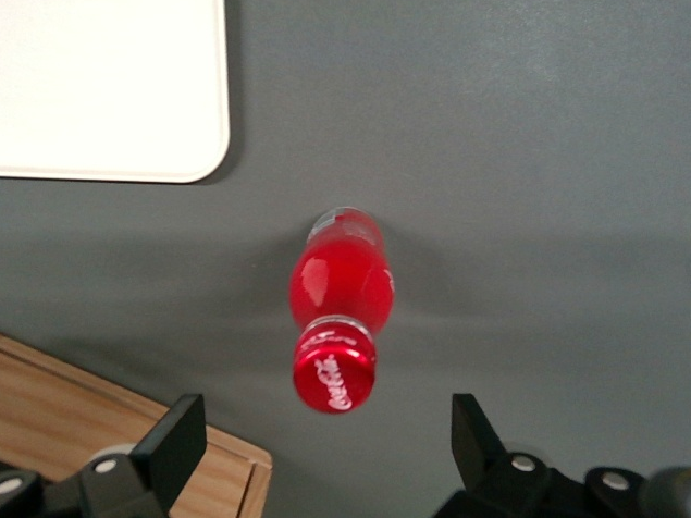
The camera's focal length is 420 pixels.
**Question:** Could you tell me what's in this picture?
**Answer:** A red bottle stands on a grey surface, with part of a white rounded-corner object at the upper left, a wooden item at the lower left and black gripper fingers along the bottom edge.

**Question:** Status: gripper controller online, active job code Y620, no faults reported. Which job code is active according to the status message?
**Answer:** Y620

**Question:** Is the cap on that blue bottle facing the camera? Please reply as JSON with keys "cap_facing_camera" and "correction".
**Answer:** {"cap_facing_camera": true, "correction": "The bottle is red, not blue."}

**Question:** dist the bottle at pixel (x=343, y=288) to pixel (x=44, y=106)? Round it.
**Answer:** Going straight from the bottle at pixel (x=343, y=288) to pixel (x=44, y=106) covers 25cm.

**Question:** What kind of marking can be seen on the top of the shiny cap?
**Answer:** It has white, flowing Coca-Cola script lettering.

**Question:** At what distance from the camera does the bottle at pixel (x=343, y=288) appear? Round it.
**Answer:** The depth of the bottle at pixel (x=343, y=288) is 17cm.

